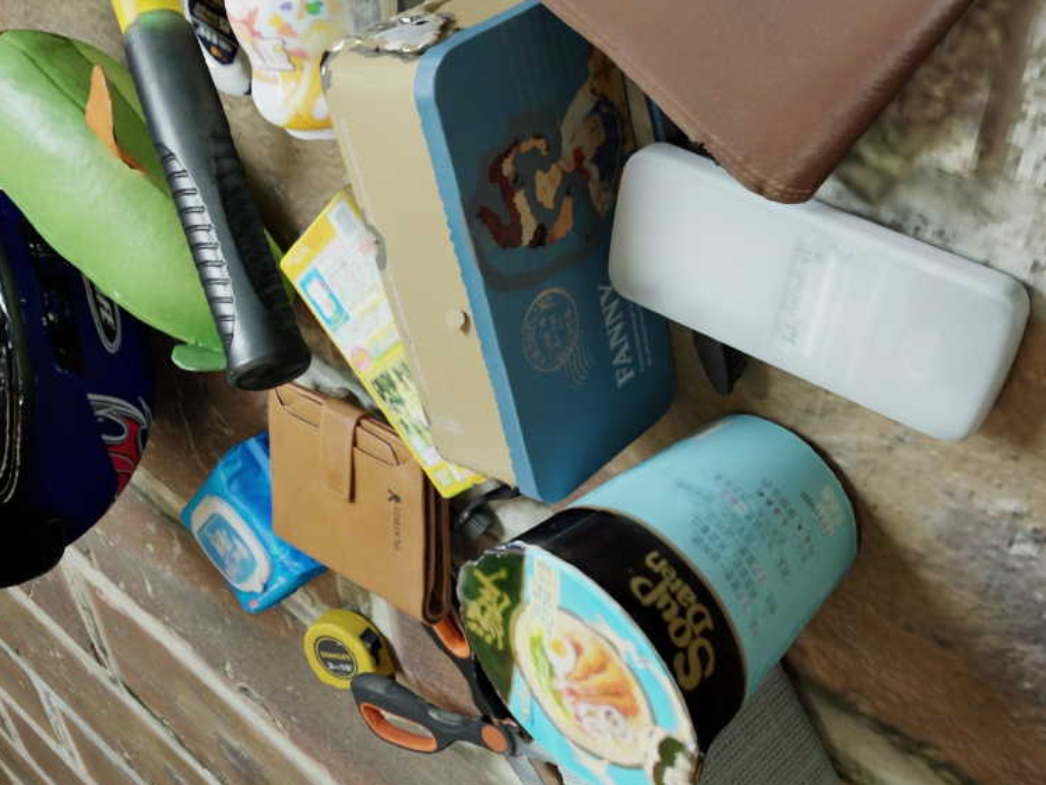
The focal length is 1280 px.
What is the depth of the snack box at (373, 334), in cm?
58.5
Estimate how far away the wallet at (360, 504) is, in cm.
69.0
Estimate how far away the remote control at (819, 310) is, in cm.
40.5
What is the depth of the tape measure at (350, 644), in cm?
85.4
